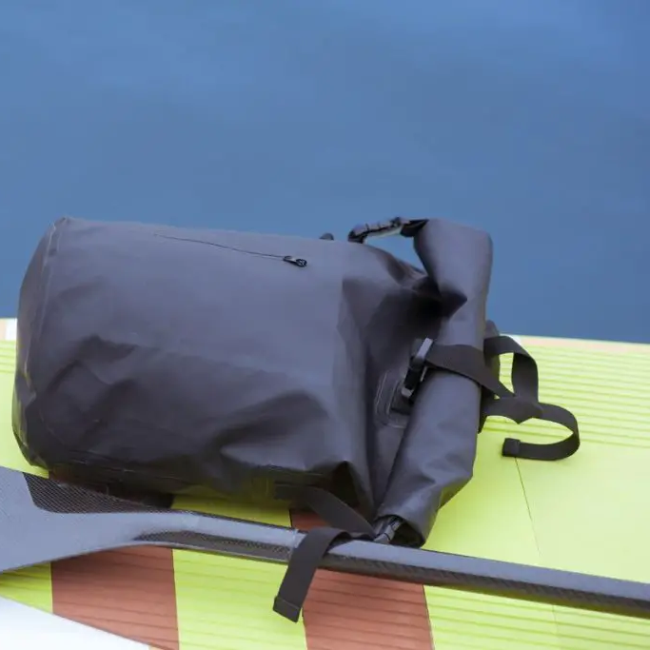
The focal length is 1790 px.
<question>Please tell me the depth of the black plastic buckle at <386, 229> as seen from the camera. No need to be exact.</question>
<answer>about 1.8 meters</answer>
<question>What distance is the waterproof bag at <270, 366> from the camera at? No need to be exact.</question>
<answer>about 1.6 meters</answer>
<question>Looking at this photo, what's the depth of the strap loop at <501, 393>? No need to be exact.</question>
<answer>about 1.6 meters</answer>
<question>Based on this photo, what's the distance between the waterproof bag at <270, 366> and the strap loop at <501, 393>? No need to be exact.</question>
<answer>about 0.2 meters</answer>
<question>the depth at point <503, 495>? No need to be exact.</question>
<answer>about 1.6 meters</answer>
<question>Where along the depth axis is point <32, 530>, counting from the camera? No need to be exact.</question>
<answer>about 1.6 meters</answer>
